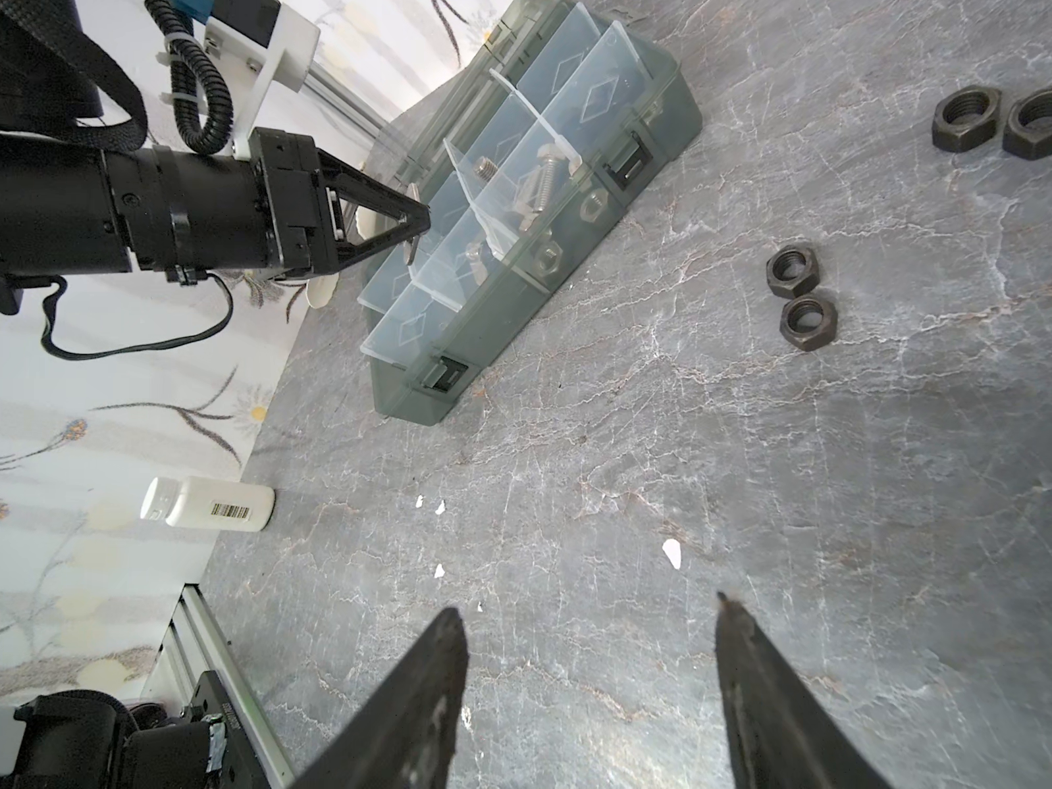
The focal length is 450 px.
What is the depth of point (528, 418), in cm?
30.0
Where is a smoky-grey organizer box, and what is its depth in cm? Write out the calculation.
Location: (569, 112)
Opposite edges: (370, 331), (634, 36)
Size in the image = sqrt((634 - 370)**2 + (331 - 36)**2) = 396 px
Actual size ~ 27.5 cm
Distance = focal length * actual size / size in the image = 450 * 27.5 / 396 = 31.2 cm
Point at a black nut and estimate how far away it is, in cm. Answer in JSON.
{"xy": [1047, 118], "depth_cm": 17.1}
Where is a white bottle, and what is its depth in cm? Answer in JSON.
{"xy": [200, 502], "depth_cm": 47.1}
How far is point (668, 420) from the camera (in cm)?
23.4
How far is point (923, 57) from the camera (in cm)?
21.1
